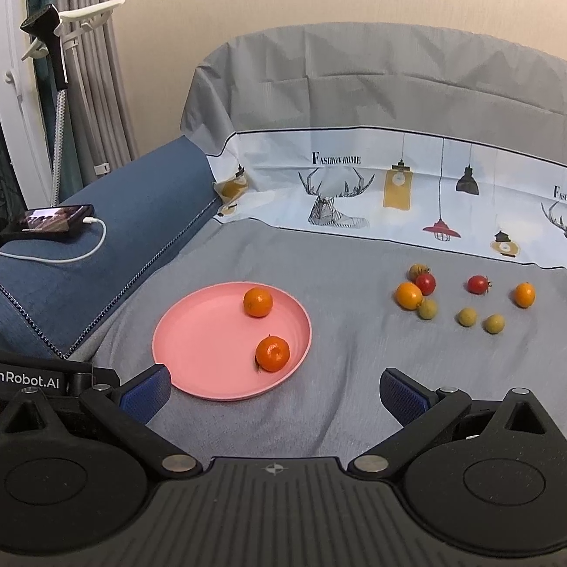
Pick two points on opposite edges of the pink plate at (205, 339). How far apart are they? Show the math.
Physical size: about 19.4 cm
Edge pixels: (152, 341), (311, 341)
Size in pixels = 311 - 152 = 159 px
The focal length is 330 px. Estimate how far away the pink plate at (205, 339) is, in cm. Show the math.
Distance from the camera = focal length * physical size / size in pixels = 330 * 19.4 / 159 = 40.3 cm
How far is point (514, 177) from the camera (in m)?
0.559
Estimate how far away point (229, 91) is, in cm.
65.6
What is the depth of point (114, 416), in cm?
7.1
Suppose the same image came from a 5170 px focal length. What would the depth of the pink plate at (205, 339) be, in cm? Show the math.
Distance from the camera = focal length * physical size / size in pixels = 5170 * 19.4 / 159 = 630.8 cm
